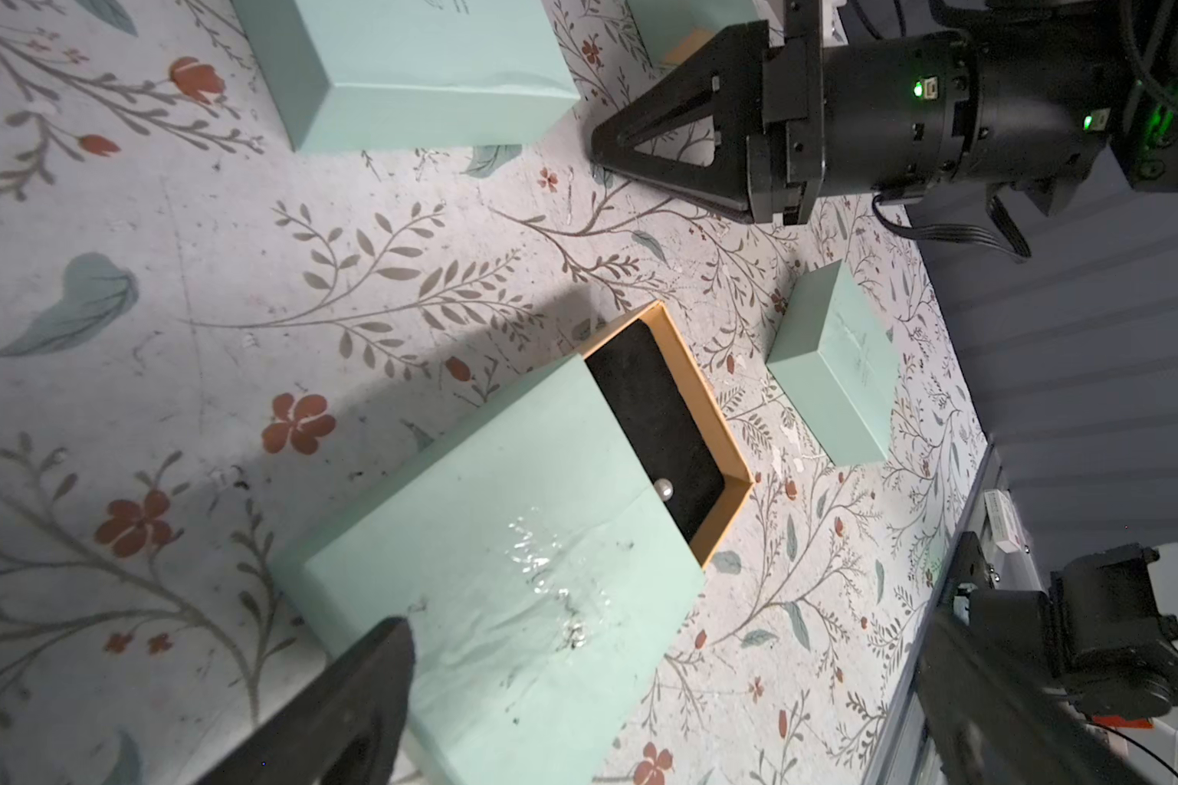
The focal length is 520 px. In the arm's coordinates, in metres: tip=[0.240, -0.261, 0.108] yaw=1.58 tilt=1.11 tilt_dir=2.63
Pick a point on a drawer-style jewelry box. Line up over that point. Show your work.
Drawer-style jewelry box: at (503, 589)
Going straight down, the gripper lands at: (510, 629)
Gap right in the image ≈ -0.003 m
Gap up in the image ≈ 0.009 m
Image right, in the arm's axes = (cos(yaw), sin(yaw)) = (cos(1.58), sin(1.58)) = (-0.009, 1.000)
Image up, in the arm's axes = (-sin(yaw), cos(yaw)) = (-1.000, -0.009)
Move = gap right * image right + gap up * image up = -0.003 * (-0.009, 1.000) + 0.009 * (-1.000, -0.009) = (-0.009, -0.003) m
Goal = tip + move = (0.240, -0.261) + (-0.009, -0.003) = (0.231, -0.264) m
Distance to move = sqrt((-0.009)^2 + (-0.003)^2) = 0.009 m
Already lined up (within 0.02 m)? 0.009 < 0.02, so yes
